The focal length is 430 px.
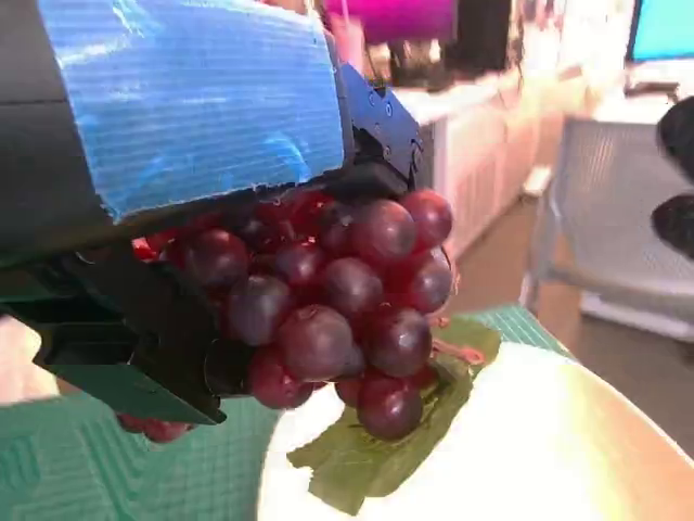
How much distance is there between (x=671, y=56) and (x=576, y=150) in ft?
0.921

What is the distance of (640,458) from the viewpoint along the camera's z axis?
0.259m

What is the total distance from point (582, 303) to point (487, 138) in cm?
83.4

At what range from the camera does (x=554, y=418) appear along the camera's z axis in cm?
30.7

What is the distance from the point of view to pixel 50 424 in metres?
0.353

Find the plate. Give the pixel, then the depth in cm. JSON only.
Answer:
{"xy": [541, 455], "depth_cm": 29.2}

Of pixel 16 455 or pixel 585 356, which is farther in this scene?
pixel 585 356

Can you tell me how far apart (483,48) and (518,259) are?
0.951 meters

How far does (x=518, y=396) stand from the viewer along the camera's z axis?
32.1cm

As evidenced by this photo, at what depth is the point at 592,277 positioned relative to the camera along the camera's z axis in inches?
42.08

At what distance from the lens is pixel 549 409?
310 mm

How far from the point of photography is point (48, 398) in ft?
1.250

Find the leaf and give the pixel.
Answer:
(386, 445)

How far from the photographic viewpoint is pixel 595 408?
0.288 metres

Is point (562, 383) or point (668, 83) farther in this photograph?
point (668, 83)

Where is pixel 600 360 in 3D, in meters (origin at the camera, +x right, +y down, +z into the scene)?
(0.937, 0.359, 1.551)

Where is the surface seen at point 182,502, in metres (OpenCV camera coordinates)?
(-0.110, 0.162, 0.285)

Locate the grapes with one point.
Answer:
[336, 297]

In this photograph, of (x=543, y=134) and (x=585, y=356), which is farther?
(x=543, y=134)

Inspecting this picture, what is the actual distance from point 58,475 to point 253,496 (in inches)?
5.92
